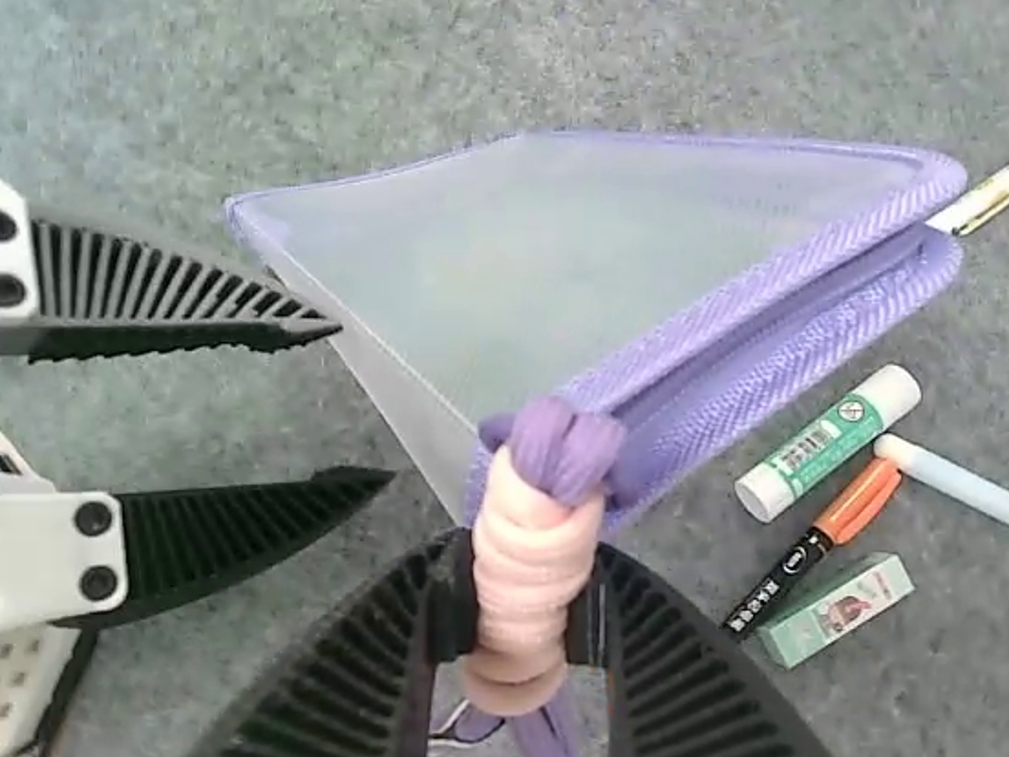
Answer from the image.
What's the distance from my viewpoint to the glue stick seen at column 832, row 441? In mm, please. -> 322
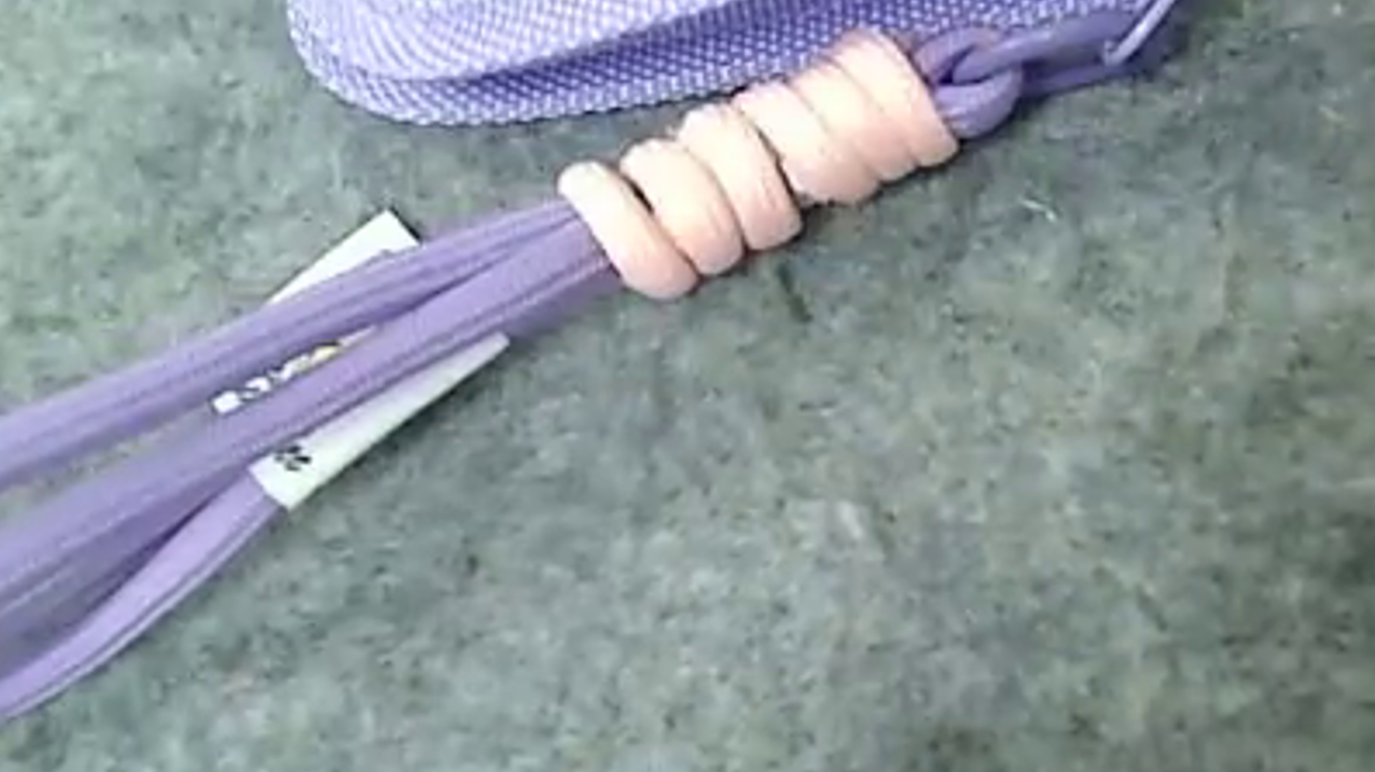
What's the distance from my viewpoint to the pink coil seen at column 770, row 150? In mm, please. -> 163
